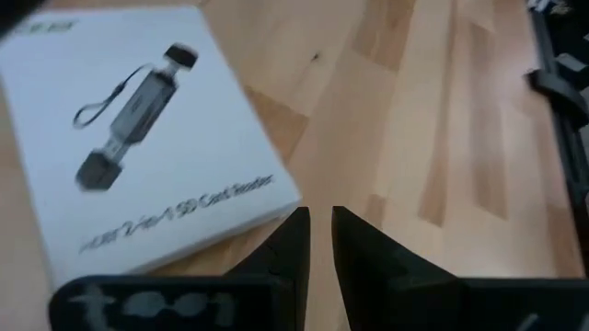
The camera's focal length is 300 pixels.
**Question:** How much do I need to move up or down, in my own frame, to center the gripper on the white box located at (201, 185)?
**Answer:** Up: 0.4 in

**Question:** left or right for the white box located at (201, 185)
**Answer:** Left

